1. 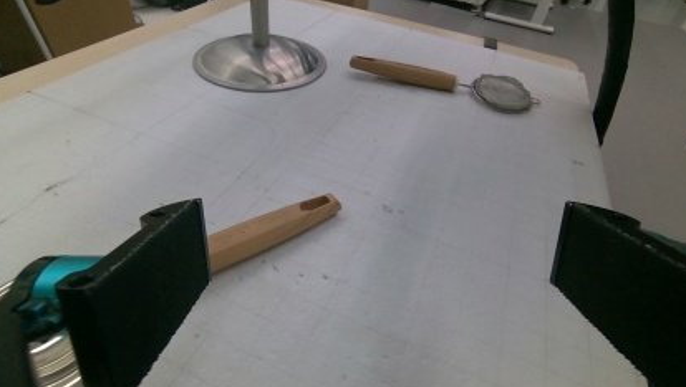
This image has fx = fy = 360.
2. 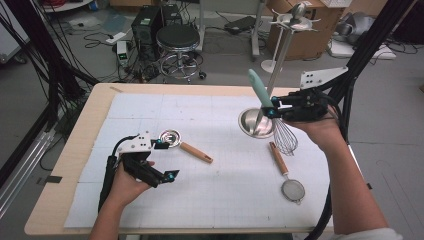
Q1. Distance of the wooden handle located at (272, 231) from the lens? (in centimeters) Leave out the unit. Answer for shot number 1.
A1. 21.9

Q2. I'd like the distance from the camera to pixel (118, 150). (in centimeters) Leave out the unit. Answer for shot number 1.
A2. 28.1

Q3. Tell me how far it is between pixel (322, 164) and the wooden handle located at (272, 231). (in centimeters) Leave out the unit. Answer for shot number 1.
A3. 9.1

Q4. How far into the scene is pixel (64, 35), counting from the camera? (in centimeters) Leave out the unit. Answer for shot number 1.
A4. 130.3

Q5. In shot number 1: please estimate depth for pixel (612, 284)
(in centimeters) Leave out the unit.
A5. 6.5

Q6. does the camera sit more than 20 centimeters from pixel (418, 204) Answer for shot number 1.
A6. yep

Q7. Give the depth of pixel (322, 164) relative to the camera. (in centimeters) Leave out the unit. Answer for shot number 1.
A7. 29.3

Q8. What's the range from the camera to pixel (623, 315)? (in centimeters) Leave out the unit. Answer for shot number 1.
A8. 6.2

